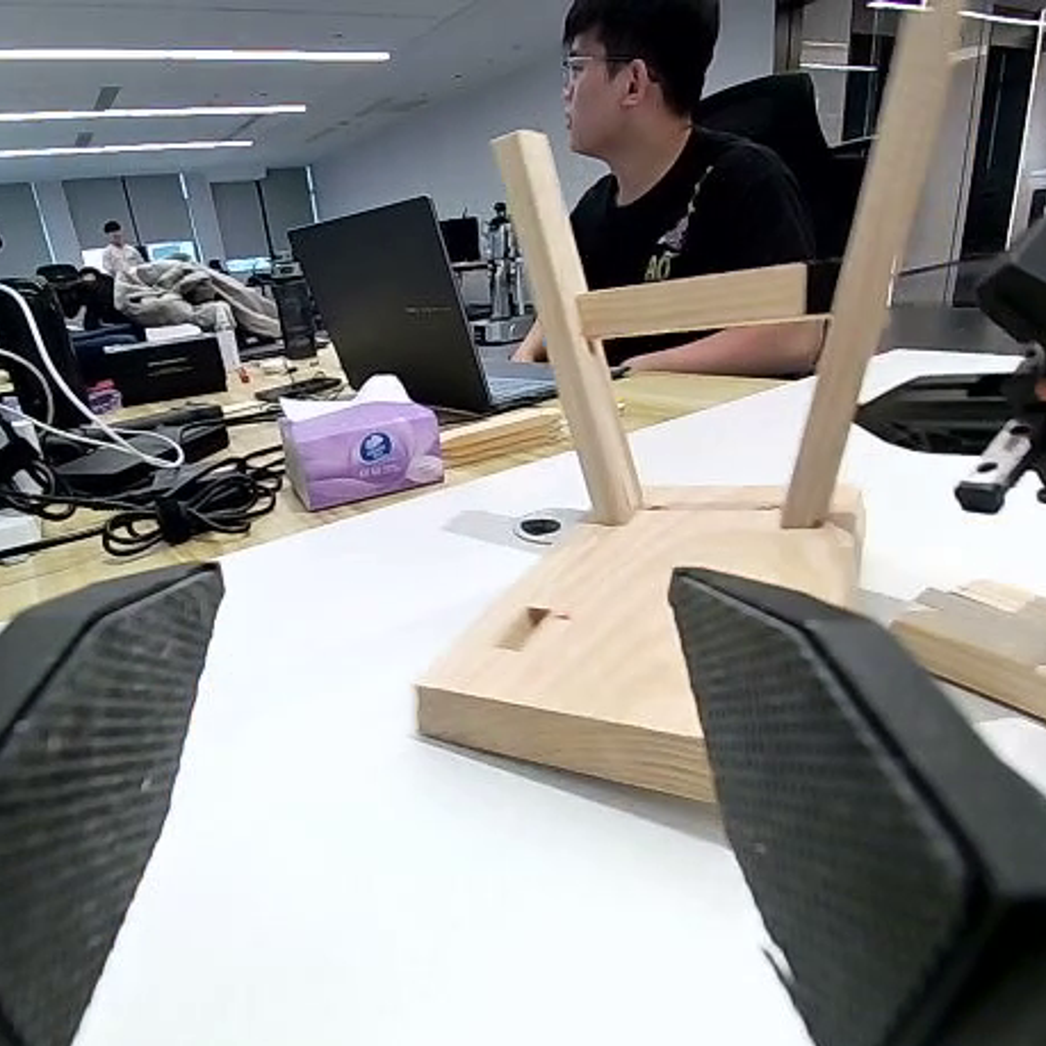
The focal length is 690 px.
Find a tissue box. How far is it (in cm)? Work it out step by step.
Location: (352, 454)
Endpoints: (289, 458), (438, 440)
Size in the image = sqrt((438 - 289)^2 + (458 - 440)^2) = 150 px
Actual size ≈ 12.7 cm
Distance from the camera = focal length * actual size / size in the image = 690 * 12.7 / 150 = 58.4 cm
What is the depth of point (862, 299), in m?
0.285
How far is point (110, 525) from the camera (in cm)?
57.8
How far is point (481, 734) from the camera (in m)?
0.268
